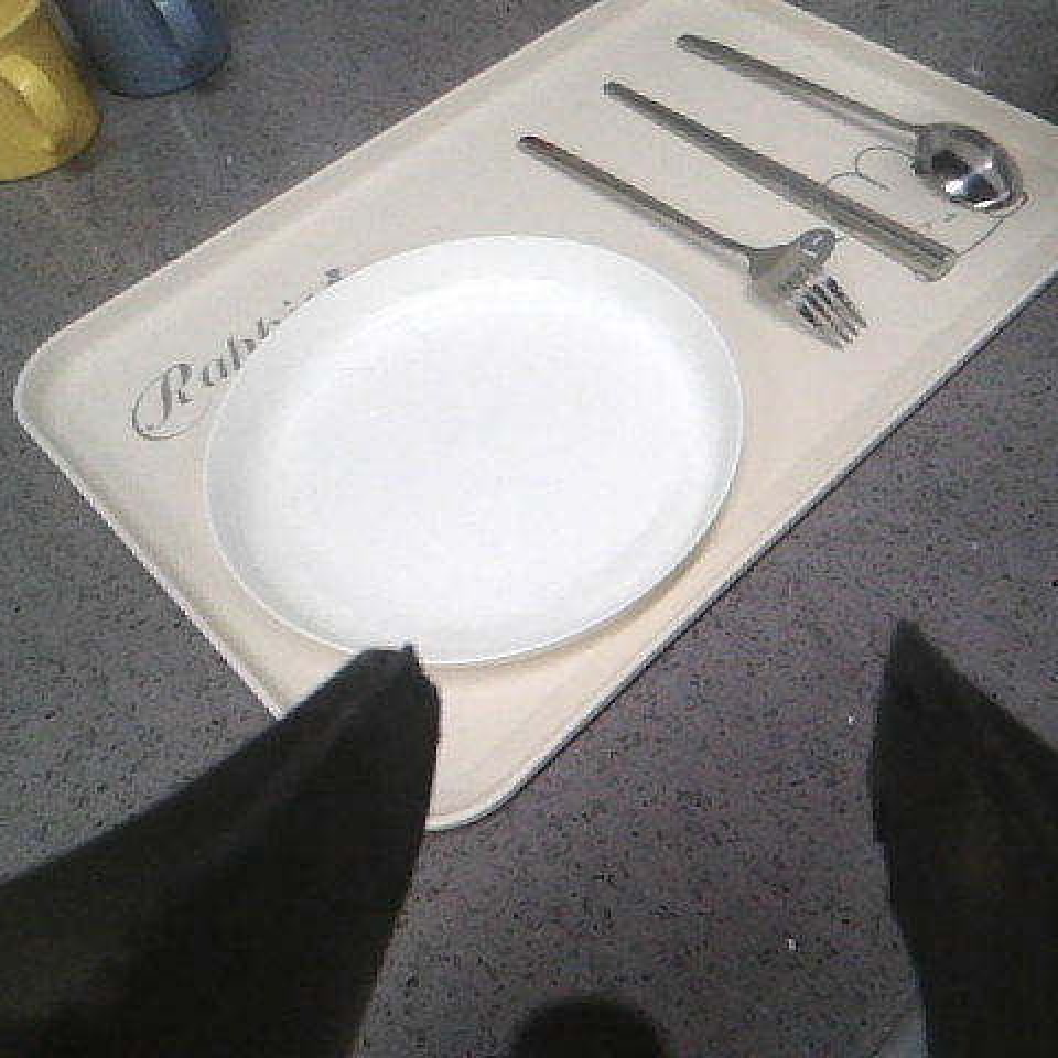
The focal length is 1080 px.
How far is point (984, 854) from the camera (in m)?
0.091
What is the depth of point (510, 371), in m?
0.403
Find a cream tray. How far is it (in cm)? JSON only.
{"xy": [501, 752], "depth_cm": 32.0}
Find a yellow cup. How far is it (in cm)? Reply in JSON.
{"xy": [12, 91], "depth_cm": 46.2}
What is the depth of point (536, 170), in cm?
47.6
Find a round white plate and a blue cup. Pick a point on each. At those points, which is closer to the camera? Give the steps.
Round white plate: at (472, 448), depth ≈ 38.4 cm
Blue cup: at (153, 36), depth ≈ 50.4 cm
Comparison: 38.4 < 50.4
Answer: round white plate
